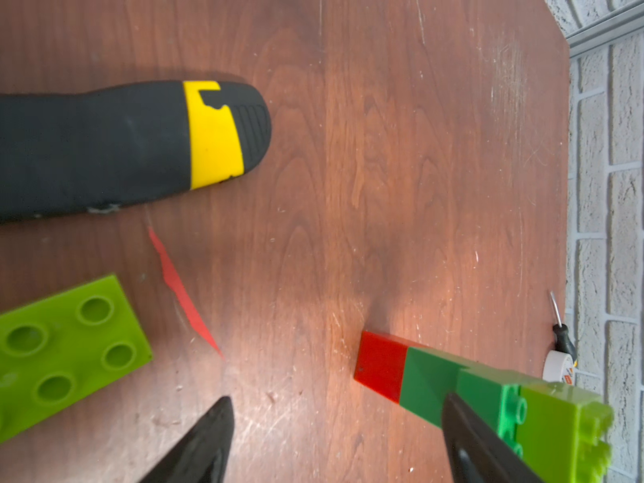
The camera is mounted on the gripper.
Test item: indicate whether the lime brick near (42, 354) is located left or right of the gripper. Left.
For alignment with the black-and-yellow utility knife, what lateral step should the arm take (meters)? Left by 0.079 m.
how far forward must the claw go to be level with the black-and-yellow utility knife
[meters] 0.032 m.
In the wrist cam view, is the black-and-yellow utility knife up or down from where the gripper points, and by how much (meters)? Up by 0.075 m.
